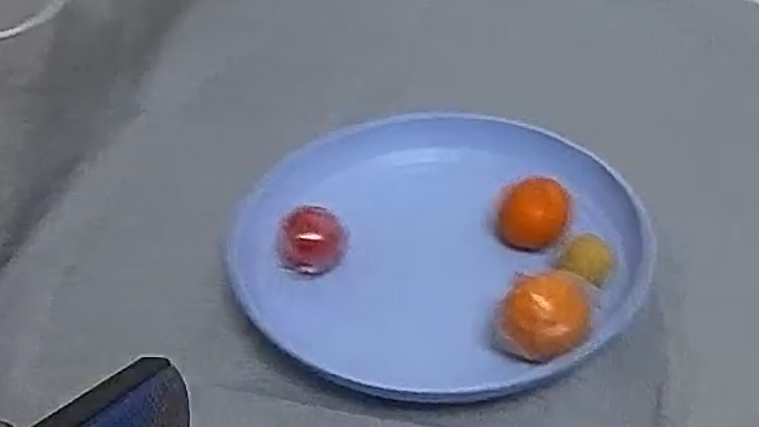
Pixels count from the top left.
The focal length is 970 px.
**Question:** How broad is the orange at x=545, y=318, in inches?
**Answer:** 1.6 in

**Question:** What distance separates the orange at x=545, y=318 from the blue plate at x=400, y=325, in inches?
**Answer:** 2.8 in

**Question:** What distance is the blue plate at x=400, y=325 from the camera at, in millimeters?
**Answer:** 438 mm

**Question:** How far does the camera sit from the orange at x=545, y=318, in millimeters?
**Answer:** 408 mm

